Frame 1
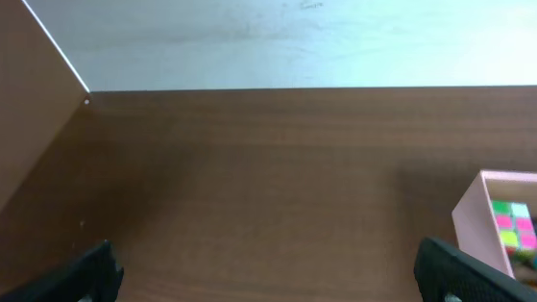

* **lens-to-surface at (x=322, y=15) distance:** 511 millimeters
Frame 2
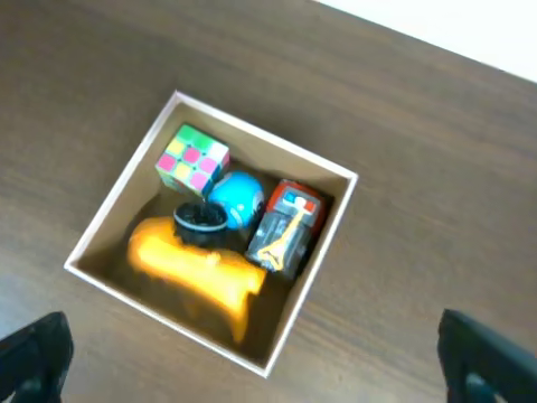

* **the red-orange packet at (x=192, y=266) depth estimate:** 335 millimeters
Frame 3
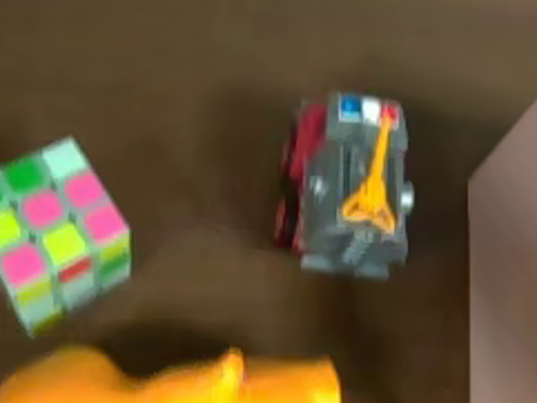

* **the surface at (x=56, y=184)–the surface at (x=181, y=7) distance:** 184 millimeters
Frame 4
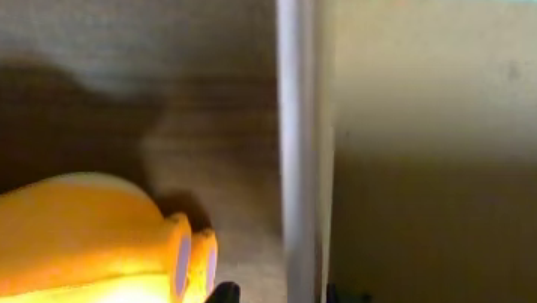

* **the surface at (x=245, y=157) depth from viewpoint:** 172 millimeters
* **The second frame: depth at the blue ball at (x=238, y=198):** 365 millimeters
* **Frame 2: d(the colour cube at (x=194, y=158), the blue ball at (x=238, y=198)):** 63 millimeters
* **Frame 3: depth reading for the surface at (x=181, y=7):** 458 millimeters
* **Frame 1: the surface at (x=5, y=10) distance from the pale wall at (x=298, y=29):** 510 millimeters
